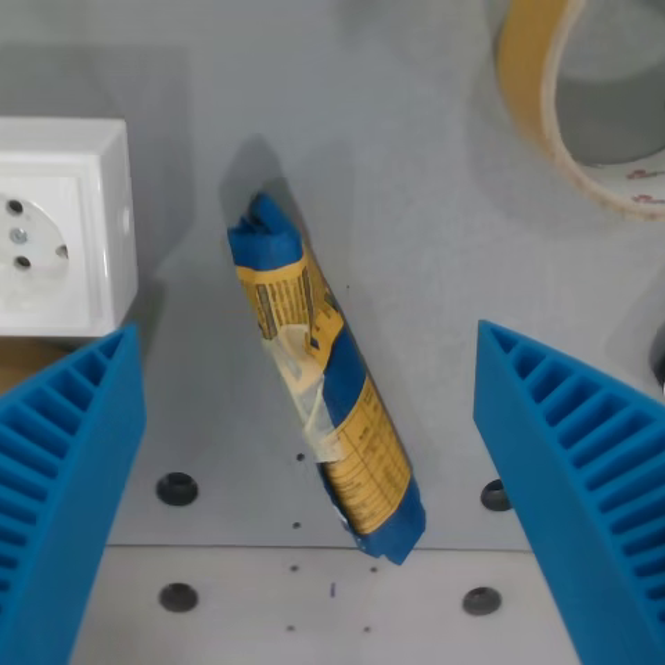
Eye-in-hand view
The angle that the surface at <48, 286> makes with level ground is 56 deg.
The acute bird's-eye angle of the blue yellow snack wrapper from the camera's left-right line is 68 deg.
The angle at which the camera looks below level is 64 deg.
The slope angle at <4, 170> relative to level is 14 deg.
